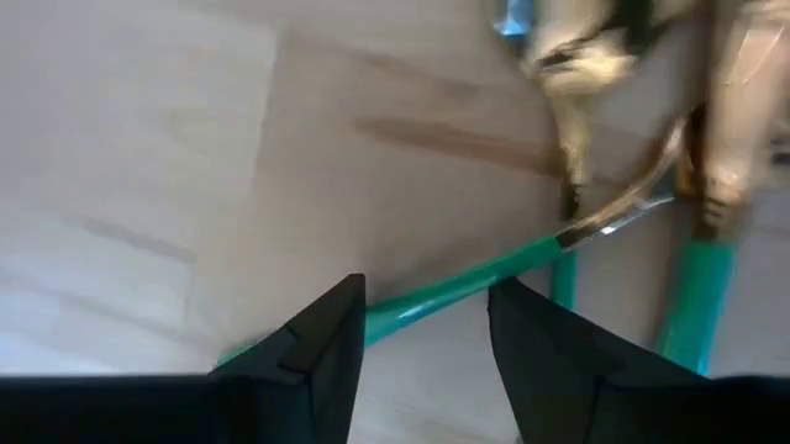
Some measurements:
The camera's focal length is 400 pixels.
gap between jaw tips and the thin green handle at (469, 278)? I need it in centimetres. 1.4 centimetres
